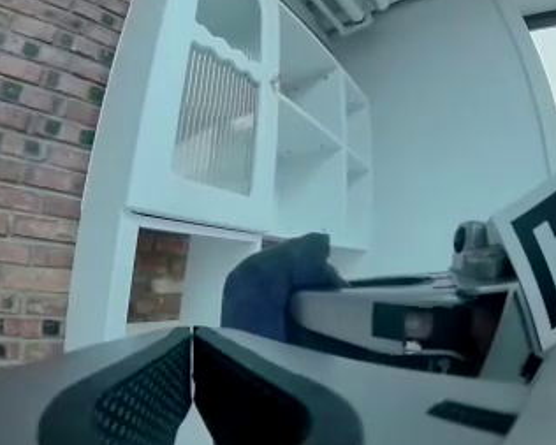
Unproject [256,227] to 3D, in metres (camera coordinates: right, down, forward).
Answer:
(-0.040, 0.010, 0.498)

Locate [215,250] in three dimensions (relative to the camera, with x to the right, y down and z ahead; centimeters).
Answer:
(-13.9, 6.6, 59.3)

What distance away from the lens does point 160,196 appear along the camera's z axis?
33.5 cm

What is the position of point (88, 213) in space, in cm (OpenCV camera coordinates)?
(-34.0, -1.1, 40.0)

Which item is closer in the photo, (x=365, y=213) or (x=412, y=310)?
(x=412, y=310)

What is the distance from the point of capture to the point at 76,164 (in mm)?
474

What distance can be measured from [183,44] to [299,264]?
1.284ft

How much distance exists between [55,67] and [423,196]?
1.46 m

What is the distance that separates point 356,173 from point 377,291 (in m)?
1.04

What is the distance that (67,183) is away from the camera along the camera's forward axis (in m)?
0.46

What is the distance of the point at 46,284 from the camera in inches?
16.88

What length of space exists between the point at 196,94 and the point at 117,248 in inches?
10.75

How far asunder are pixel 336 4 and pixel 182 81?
144.0cm

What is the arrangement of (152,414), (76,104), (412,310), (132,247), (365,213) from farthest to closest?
(365,213) → (76,104) → (132,247) → (412,310) → (152,414)

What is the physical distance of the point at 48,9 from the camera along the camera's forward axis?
0.36m

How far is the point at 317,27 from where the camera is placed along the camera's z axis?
1495 millimetres

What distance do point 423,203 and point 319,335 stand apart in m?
1.23

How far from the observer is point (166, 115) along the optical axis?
33.6 cm

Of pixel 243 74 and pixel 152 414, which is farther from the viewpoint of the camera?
pixel 243 74

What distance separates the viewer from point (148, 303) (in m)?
0.65

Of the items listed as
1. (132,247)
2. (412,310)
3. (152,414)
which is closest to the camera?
(152,414)

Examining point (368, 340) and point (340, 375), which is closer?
point (340, 375)

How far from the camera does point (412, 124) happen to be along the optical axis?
129.2cm
